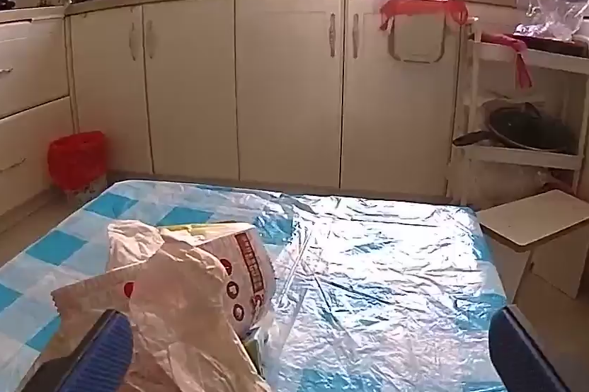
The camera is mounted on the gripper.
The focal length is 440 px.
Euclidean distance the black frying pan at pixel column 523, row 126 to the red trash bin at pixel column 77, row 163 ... 59.1 in
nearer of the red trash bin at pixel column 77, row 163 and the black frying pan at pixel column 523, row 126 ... the black frying pan
